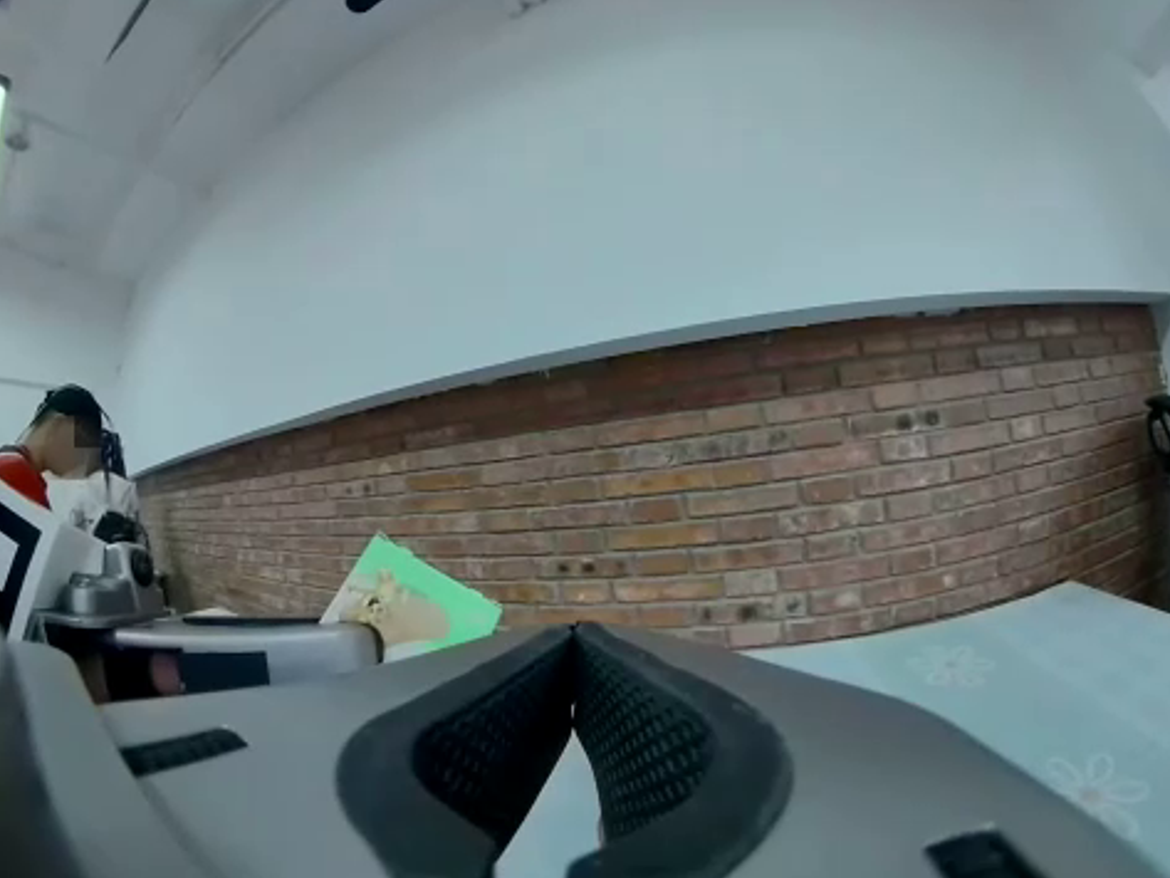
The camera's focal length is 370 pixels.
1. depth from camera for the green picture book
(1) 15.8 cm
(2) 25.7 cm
(1) 15.8 cm
